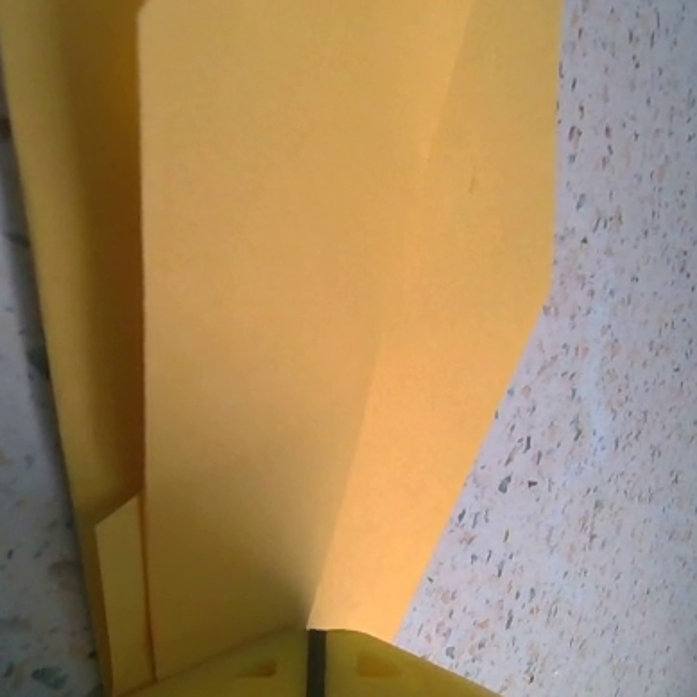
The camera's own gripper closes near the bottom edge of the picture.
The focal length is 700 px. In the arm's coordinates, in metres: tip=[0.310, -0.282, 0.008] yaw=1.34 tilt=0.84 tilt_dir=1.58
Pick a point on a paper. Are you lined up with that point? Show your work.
Paper: pixel (332, 149)
Where the gripper would land if it went straight down: (297, 658)
Offset right in the image ≈ 0.003 m
Offset up in the image ≈ 0.065 m
Image right, in the arm's axes = (cos(yaw), sin(yaw)) = (cos(1.34), sin(1.34)) = (0.229, 0.973)
Image up, in the arm's axes = (-sin(yaw), cos(yaw)) = (-0.973, 0.229)
Move = offset right · image right + offset up · image up = 0.003 · (0.229, 0.973) + 0.065 · (-0.973, 0.229) = (-0.063, 0.018) m
Goal = tip + move = (0.310, -0.282) + (-0.063, 0.018) = (0.247, -0.264) m
Length of the move = √((-0.063)² + 0.018²) = 0.066 m
Lined up (within 0.02 m)? 0.066 ≥ 0.02, so no
